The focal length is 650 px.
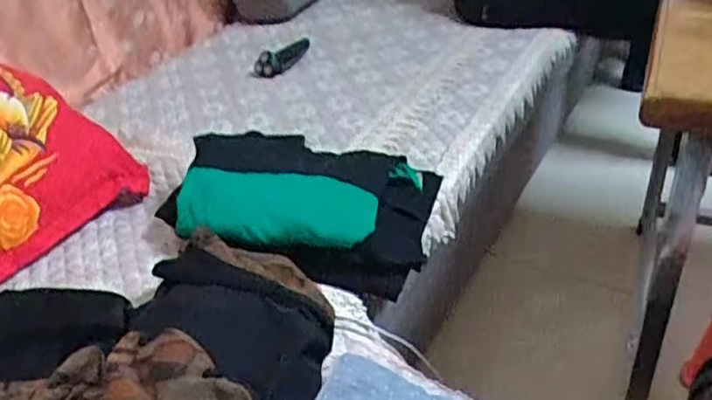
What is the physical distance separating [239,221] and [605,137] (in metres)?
1.661

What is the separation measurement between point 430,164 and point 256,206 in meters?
0.329

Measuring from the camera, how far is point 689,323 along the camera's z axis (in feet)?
4.968

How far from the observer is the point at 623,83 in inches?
85.58

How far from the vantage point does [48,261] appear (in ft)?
2.961

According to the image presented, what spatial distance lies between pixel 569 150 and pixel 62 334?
1454 mm

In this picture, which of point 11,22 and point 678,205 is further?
point 11,22

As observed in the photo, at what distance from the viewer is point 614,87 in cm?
207.4

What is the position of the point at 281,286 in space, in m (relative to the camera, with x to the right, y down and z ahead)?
(-0.084, 0.098, 0.734)

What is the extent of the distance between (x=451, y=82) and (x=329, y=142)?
1.164 ft

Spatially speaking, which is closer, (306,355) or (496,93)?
(306,355)

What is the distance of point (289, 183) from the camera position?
0.830 meters

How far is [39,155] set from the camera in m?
0.877

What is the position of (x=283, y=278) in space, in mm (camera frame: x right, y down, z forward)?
(-84, 92, 761)

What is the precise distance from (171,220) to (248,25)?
825mm

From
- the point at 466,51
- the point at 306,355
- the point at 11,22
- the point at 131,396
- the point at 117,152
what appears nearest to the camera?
the point at 131,396

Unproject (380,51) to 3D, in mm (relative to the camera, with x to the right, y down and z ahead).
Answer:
(52, -323, 1408)

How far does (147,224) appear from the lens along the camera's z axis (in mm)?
966

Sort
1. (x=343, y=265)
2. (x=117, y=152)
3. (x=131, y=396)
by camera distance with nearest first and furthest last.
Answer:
(x=131, y=396), (x=343, y=265), (x=117, y=152)

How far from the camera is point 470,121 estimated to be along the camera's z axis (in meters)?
1.158

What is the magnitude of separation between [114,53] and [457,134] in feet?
2.415

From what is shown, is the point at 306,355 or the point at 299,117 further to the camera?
the point at 299,117

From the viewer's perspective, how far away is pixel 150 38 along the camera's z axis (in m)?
1.439
